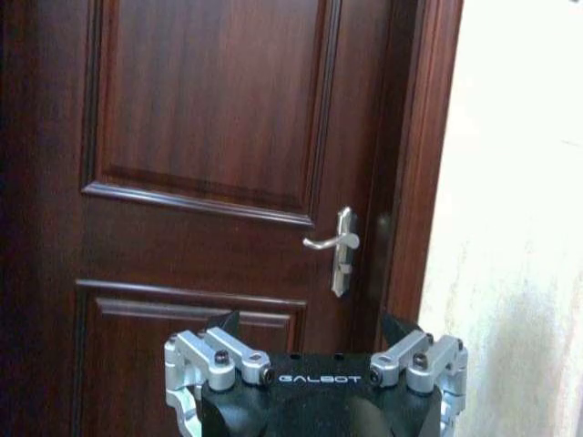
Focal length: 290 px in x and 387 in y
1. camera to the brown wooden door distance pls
Maybe 0.556m.
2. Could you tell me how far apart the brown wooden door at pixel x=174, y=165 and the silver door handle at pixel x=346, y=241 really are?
approx 0.352m
